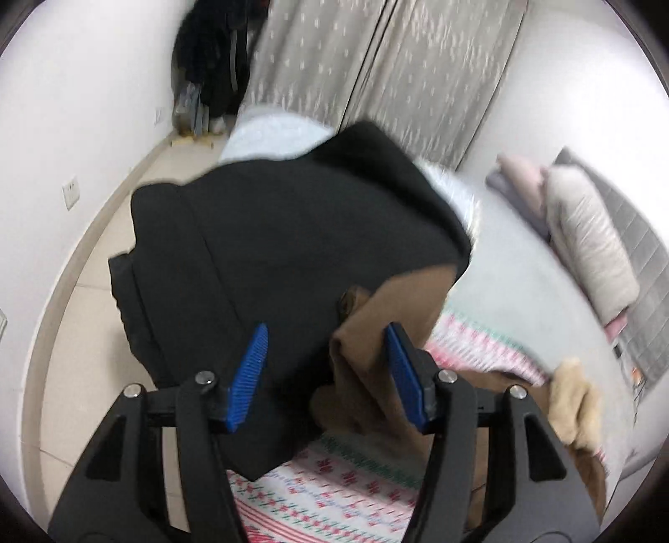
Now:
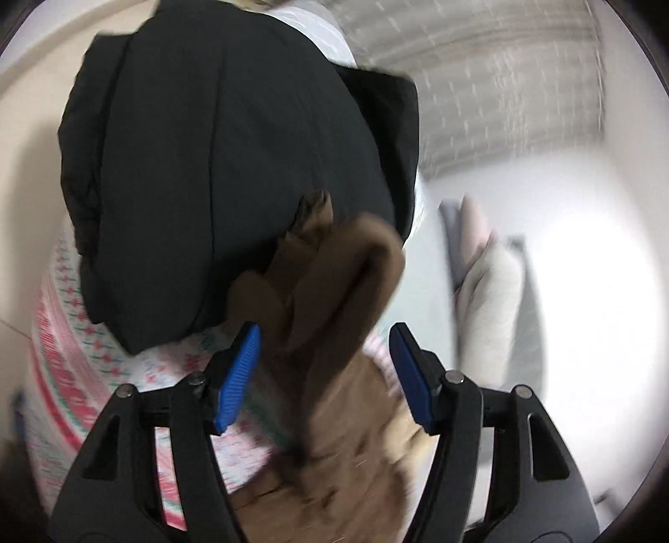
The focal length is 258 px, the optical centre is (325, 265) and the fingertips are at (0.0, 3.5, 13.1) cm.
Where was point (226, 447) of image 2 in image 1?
[364, 512]
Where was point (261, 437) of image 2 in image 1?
[395, 493]
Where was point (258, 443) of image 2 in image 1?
[394, 499]
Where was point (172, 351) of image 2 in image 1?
[302, 464]
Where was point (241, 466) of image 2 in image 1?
[384, 524]
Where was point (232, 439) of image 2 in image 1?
[366, 502]
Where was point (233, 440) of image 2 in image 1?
[367, 503]
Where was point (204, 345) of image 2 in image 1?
[329, 450]
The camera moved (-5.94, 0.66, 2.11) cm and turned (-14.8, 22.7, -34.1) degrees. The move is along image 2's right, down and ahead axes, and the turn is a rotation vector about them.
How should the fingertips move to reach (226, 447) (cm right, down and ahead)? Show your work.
In image 1: (364, 512)
Lens distortion: too large to triangulate
Depth ≈ 16.2 cm
Right of the camera ≈ -8.2 cm
Down from the camera ≈ 15.1 cm
From the fingertips = (right, down, depth) - fingertips = (-8.2, 15.1, 16.2) - (0.0, 3.5, 13.1) = (-8.2, 11.6, 3.1) cm
Between the fingers? no
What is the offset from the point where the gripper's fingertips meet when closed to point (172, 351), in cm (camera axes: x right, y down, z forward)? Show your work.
In image 1: (302, 464)
Lens distortion: too large to triangulate
Depth ≈ 15.0 cm
Right of the camera ≈ -10.7 cm
Down from the camera ≈ 6.1 cm
From the fingertips = (right, down, depth) - fingertips = (-10.7, 6.1, 15.0) - (0.0, 3.5, 13.1) = (-10.7, 2.6, 1.9) cm
Between the fingers? no
